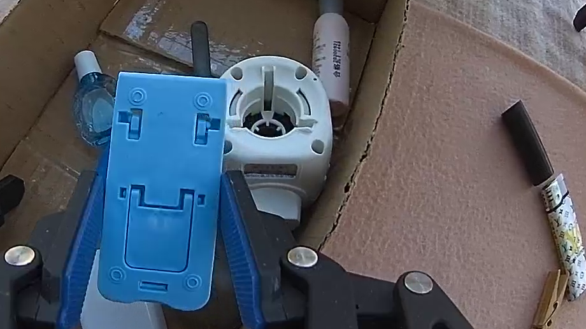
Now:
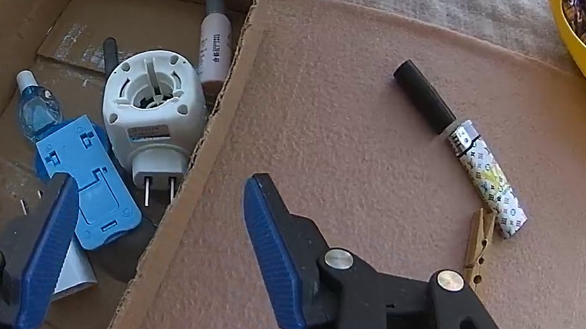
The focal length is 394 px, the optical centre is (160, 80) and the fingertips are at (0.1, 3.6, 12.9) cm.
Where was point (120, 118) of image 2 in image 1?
[235, 147]
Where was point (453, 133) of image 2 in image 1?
[547, 186]
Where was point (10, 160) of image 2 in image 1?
[59, 164]
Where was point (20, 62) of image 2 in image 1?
[78, 38]
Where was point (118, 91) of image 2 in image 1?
[228, 107]
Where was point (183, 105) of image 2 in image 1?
[318, 140]
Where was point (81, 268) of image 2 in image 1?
[156, 321]
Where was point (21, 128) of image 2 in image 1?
[77, 125]
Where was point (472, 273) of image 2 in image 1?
out of view
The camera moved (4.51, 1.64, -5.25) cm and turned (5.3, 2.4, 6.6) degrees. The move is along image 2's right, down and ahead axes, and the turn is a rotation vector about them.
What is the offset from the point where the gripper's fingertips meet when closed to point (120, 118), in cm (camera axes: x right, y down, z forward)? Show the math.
Same point in image 1: (235, 147)
Lens distortion: small
With the camera's turn undone = (235, 147) rotated by (-5.3, -2.4, -6.6) degrees = (229, 176)
Shift in x = 229 − 120 = 109 px
Pixels from centre = 229 − 160 = 69 px
Depth = (focal length × move right − pixels from centre × move ahead) / shift = (394 × 4.51 − 69 × (-5.25)) / 109 = (1776.94 − (-362.25)) / 109 = 2139.19 / 109 = 19.6 cm
Right of the camera = (x − centre x) × depth / focal length = (120 − 160) × 19.6 / 394 = -2.0 cm
Down from the camera = (y − centre y) × depth / focal length = (118 − 80) × 19.6 / 394 = 1.9 cm
From the fingertips = (right, down, depth) − fingertips = (-2.0, 1.9, 19.6) − (0.1, 3.6, 12.9) = (-2.1, -1.7, 6.7) cm
Between the fingers? no
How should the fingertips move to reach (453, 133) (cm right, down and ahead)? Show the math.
Same point in image 1: (547, 186)
Lens distortion: too large to triangulate
Estimated depth ≈ 19.7 cm
Right of the camera ≈ 18.5 cm
Down from the camera ≈ 3.3 cm
From the fingertips = (right, down, depth) − fingertips = (18.5, 3.3, 19.7) − (0.1, 3.6, 12.9) = (18.4, -0.3, 6.8) cm
Between the fingers? no
